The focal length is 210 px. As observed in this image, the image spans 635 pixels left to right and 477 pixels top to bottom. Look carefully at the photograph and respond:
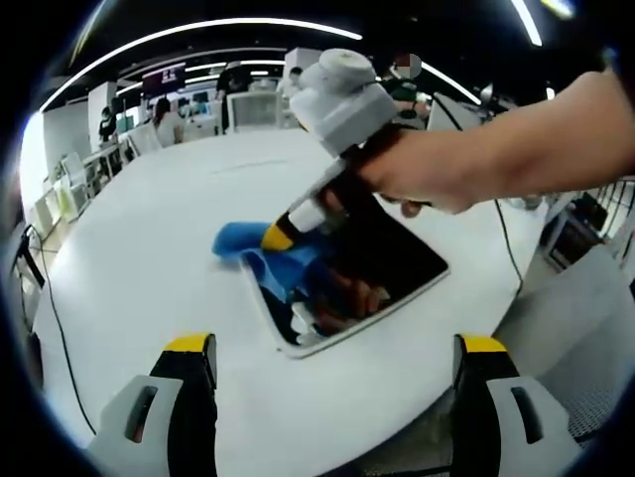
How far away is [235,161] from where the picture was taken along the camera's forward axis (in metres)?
0.523

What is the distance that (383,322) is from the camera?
18.8cm

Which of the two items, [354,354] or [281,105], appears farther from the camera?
[281,105]

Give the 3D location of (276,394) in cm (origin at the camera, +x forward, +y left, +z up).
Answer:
(12.6, 4.0, -11.4)

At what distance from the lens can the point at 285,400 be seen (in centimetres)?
12.3

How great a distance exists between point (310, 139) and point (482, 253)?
0.764 m

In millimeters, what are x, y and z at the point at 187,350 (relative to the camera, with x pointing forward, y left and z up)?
(75, 68, -52)

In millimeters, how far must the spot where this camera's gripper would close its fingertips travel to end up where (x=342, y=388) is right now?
65

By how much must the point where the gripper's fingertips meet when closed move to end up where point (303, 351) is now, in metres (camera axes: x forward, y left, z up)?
(0.031, 0.019, -0.038)

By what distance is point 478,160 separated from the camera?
98 millimetres

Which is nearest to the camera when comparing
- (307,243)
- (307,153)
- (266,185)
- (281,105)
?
(307,243)

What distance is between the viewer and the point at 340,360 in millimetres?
156

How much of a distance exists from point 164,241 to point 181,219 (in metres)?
0.061

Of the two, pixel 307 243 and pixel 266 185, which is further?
pixel 266 185

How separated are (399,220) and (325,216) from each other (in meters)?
0.224

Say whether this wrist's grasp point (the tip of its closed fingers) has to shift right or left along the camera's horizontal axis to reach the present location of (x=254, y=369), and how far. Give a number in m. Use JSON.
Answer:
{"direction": "left", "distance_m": 0.057}

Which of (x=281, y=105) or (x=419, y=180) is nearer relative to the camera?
(x=419, y=180)

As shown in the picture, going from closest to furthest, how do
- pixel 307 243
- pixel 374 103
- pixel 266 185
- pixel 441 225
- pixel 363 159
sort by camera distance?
pixel 374 103, pixel 363 159, pixel 307 243, pixel 441 225, pixel 266 185

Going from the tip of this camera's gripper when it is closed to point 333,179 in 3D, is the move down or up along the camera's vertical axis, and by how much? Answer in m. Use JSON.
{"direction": "up", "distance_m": 0.095}

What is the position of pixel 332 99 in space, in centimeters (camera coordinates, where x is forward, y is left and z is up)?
(11.9, -0.3, 9.6)

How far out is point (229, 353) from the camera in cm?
14.6

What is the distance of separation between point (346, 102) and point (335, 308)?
0.172 metres

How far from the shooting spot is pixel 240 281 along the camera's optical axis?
0.209m

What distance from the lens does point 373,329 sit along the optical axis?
0.597 feet

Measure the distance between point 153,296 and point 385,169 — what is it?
10.24 inches

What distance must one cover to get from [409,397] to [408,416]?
18 mm

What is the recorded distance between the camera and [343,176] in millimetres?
140
